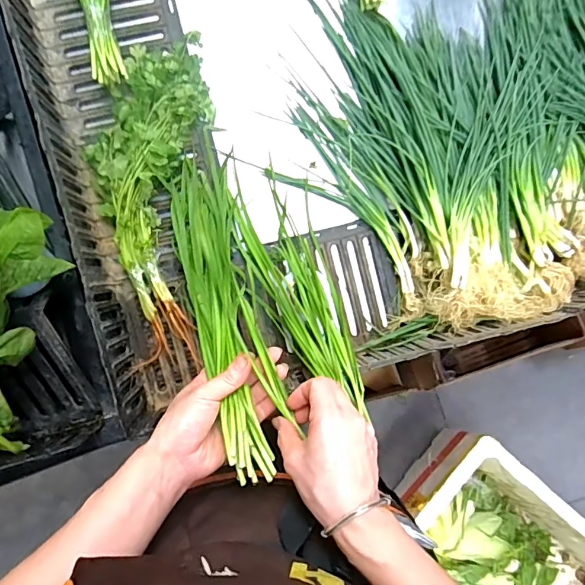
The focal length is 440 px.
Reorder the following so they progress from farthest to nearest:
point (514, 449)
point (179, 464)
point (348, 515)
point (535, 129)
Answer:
1. point (514, 449)
2. point (535, 129)
3. point (179, 464)
4. point (348, 515)

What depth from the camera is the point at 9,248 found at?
436 millimetres

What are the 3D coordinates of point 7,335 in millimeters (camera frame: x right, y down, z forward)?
(-299, 45, 464)

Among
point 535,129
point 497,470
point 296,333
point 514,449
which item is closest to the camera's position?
point 296,333

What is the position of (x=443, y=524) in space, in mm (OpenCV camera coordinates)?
(400, 614, 1170)

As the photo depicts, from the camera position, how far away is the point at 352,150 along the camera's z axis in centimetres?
60.6

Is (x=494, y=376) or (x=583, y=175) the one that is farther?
(x=494, y=376)

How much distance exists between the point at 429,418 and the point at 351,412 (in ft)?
3.416

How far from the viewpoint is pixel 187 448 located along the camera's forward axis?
0.383m

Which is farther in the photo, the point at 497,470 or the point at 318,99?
the point at 497,470

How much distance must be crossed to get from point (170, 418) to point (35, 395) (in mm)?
260

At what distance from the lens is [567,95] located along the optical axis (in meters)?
0.593

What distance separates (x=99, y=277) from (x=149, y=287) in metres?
0.060

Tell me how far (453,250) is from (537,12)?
36.2 cm

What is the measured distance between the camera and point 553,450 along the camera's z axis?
1328mm

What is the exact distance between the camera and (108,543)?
34.5 centimetres

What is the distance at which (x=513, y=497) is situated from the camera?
49.86 inches

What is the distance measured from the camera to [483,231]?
0.575m

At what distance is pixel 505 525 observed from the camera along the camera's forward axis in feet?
4.057

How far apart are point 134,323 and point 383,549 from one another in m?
0.401

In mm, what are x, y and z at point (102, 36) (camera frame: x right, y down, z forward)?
(-229, -309, 535)

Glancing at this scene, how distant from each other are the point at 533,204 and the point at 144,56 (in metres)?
0.539

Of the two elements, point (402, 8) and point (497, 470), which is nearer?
point (402, 8)
